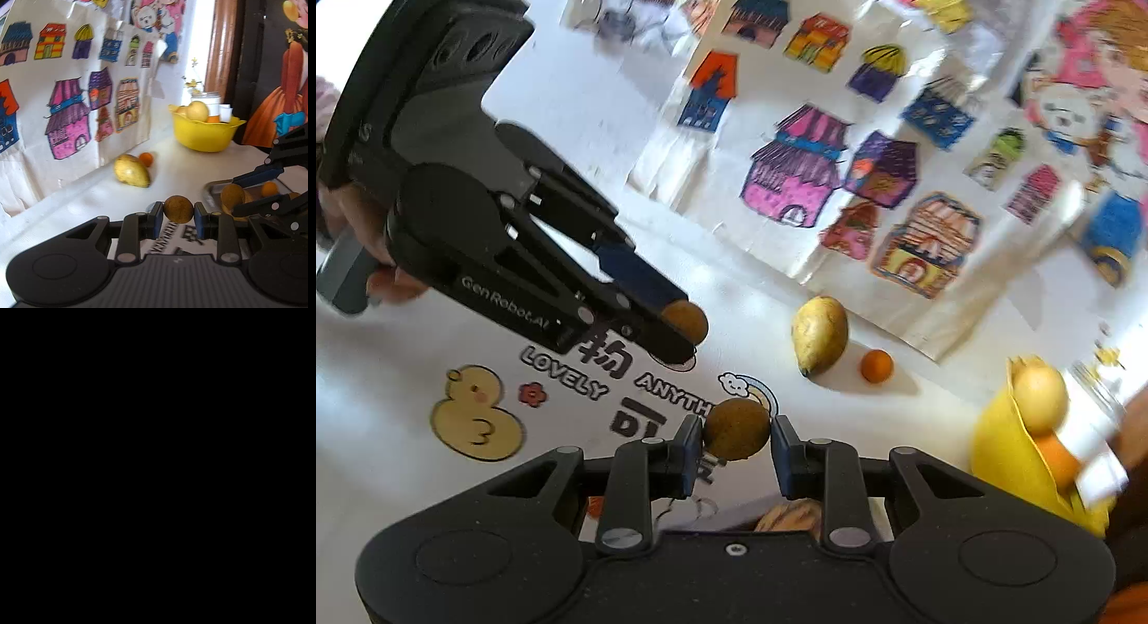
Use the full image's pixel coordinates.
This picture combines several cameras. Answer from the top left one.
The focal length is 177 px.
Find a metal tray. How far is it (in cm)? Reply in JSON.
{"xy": [211, 189], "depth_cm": 32.1}
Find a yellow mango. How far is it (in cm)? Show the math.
Location: (132, 170)
Edges: (114, 166), (149, 174)
Size in the image = sqrt((149 - 114)**2 + (174 - 166)**2) = 36 px
Real size ~ 6.3 cm
Distance = focal length * real size / size in the image = 177 * 6.3 / 36 = 31.0 cm
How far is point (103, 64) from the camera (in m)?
0.227
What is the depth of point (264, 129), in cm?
82.6
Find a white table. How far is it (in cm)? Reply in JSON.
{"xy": [177, 165], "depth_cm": 40.0}
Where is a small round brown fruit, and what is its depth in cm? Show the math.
Location: (178, 209)
Edges: (178, 195), (178, 223)
Size in the image = 223 - 195 = 28 px
Real size ~ 2.6 cm
Distance = focal length * real size / size in the image = 177 * 2.6 / 28 = 16.4 cm
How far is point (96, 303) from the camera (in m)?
0.034
